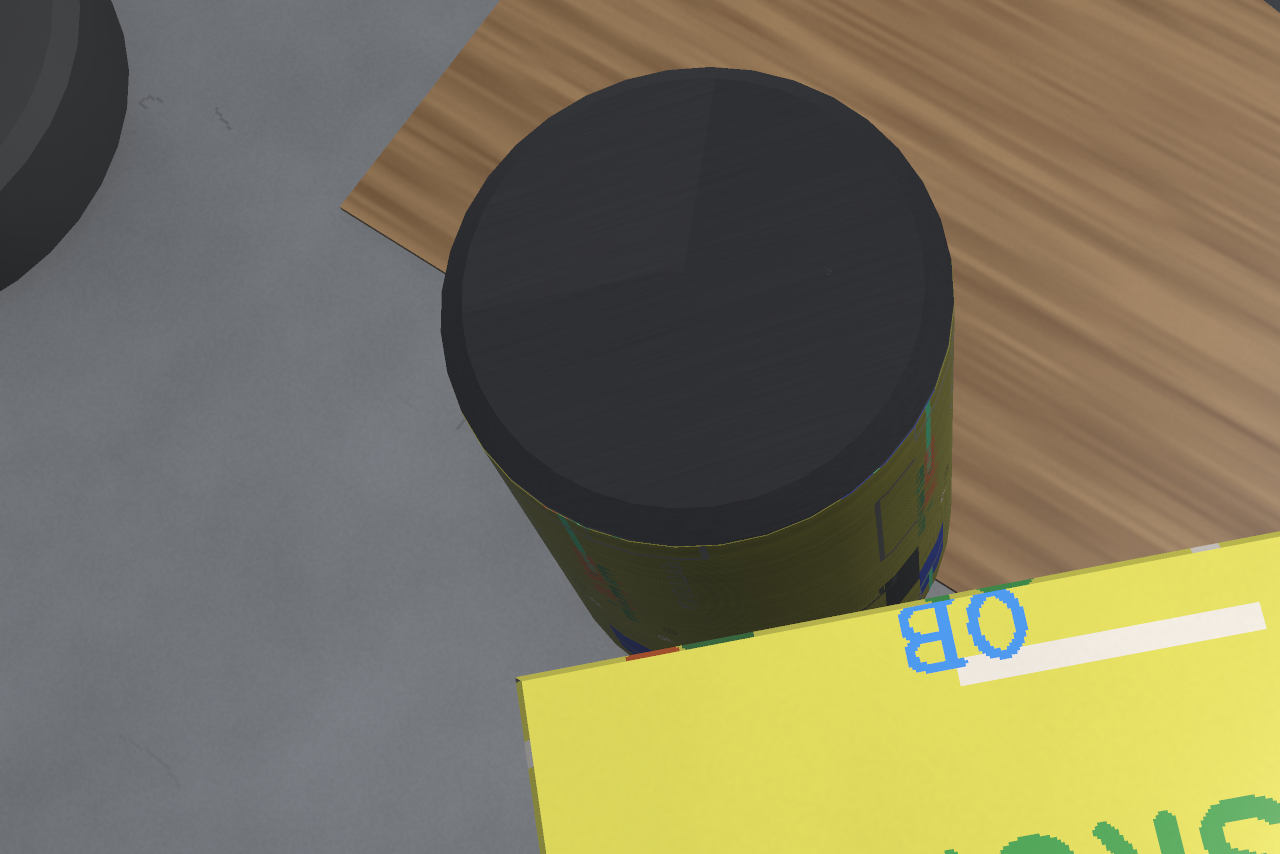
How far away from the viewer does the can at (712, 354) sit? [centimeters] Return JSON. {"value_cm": 28.8}
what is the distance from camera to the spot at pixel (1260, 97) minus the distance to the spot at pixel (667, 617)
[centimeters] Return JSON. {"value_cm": 8.2}
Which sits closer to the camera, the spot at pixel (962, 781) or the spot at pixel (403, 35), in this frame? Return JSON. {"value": "spot at pixel (962, 781)"}
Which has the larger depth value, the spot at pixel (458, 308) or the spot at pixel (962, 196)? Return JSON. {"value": "spot at pixel (962, 196)"}
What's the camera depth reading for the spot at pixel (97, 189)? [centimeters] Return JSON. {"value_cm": 43.5}
